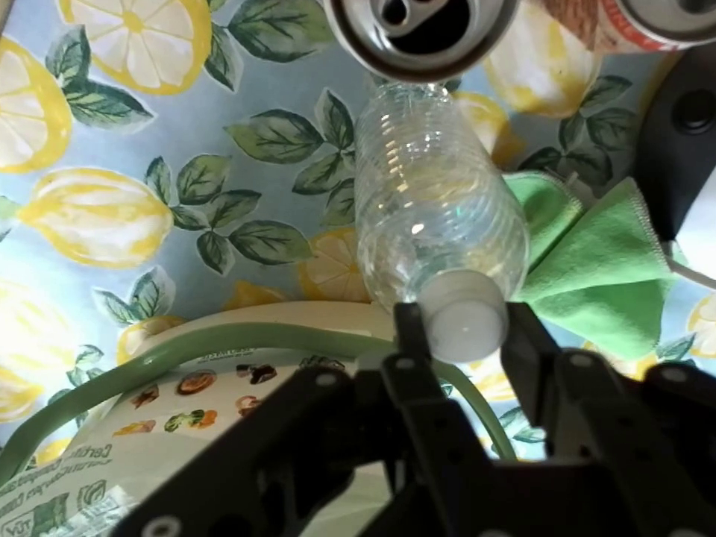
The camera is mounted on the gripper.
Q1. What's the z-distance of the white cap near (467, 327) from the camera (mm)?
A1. 160

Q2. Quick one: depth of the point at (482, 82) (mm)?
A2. 310

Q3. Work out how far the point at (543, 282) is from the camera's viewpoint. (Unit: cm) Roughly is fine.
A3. 34

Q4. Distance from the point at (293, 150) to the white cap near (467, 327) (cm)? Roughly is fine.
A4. 20

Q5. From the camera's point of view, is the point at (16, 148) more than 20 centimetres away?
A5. Yes.

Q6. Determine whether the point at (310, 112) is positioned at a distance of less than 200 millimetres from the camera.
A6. No.

